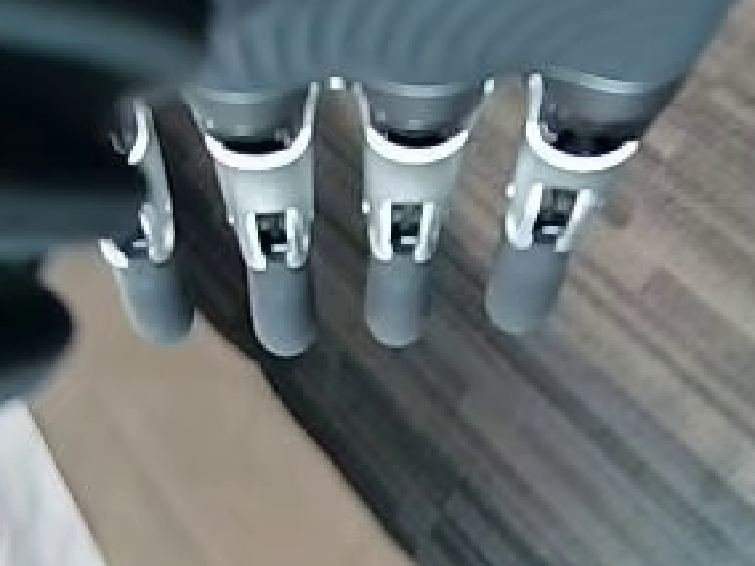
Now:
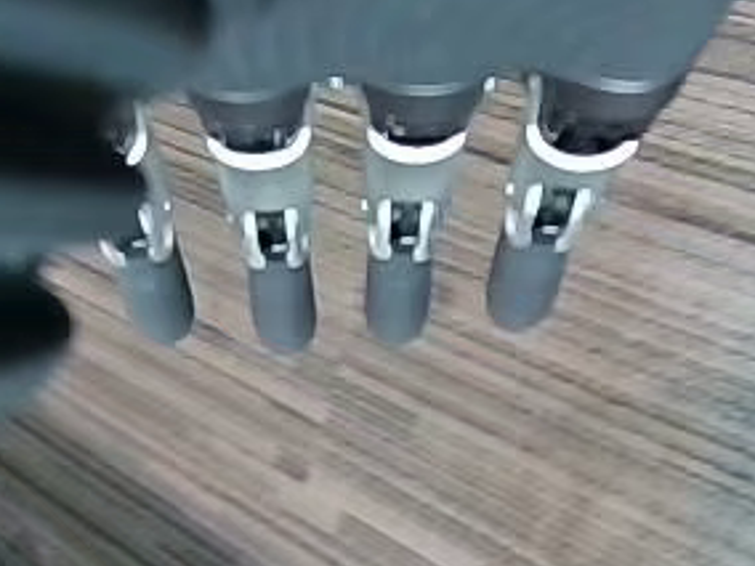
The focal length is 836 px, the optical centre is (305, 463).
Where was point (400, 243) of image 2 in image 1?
on the gripper
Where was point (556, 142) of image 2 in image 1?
on the gripper
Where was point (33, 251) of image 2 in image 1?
on the gripper
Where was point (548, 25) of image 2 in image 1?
on the gripper
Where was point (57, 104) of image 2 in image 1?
on the gripper
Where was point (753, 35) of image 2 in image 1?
out of view
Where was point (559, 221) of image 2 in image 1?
on the gripper
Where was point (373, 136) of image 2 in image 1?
on the gripper
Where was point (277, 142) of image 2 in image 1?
on the gripper
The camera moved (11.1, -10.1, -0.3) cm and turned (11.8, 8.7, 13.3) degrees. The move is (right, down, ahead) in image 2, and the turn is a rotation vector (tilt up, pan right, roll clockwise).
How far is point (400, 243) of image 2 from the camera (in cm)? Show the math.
Same point in image 1: it moves with the camera, so can't triangulate
Estimated depth ~ 15.9 cm
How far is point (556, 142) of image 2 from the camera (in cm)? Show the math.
Same point in image 1: it moves with the camera, so can't triangulate
Estimated depth ~ 12.1 cm
